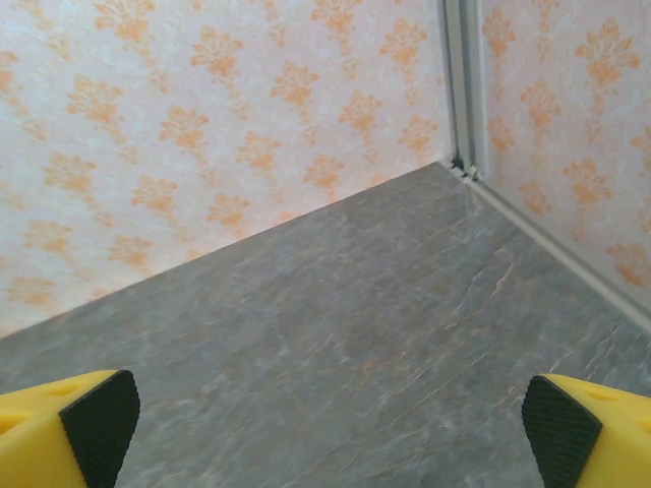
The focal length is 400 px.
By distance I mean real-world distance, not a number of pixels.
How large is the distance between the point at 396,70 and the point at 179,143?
28.5 centimetres

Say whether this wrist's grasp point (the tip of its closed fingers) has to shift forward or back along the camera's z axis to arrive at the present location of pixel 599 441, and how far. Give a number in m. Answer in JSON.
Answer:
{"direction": "back", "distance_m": 0.025}

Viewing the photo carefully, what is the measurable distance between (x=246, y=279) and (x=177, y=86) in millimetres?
234

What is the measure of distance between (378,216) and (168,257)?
0.295 m

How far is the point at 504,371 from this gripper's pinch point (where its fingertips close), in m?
0.264

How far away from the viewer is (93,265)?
0.530 metres

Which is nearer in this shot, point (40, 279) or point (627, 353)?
point (627, 353)

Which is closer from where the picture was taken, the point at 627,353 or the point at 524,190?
the point at 627,353

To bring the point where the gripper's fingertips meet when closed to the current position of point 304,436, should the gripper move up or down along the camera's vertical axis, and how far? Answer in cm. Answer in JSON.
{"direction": "down", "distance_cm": 12.1}

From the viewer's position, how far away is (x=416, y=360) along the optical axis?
338mm

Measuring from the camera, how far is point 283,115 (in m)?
0.494

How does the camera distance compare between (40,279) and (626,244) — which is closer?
(626,244)

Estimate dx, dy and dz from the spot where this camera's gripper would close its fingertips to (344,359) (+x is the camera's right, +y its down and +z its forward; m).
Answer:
(0.013, 0.072, 0.264)

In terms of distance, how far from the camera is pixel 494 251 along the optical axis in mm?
407

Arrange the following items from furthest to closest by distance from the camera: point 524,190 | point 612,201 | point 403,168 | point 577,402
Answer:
point 403,168
point 524,190
point 612,201
point 577,402

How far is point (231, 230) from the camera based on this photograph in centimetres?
55.8

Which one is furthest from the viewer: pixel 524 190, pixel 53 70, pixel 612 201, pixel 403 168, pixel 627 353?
pixel 403 168

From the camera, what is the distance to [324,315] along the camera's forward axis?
1.323ft

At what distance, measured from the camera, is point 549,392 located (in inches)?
3.27

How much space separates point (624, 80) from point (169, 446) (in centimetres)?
48.4

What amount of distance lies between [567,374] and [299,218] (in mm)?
362

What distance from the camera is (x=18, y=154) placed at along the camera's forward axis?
438 millimetres

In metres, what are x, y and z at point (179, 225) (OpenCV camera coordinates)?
(-0.202, -0.021, 0.533)

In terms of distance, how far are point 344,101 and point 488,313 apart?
1.025 feet

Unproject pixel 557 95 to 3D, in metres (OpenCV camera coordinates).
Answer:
(0.226, -0.144, 0.390)

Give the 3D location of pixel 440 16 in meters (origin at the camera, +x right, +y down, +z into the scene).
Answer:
(0.135, -0.271, 0.477)

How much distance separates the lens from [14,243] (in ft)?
1.600
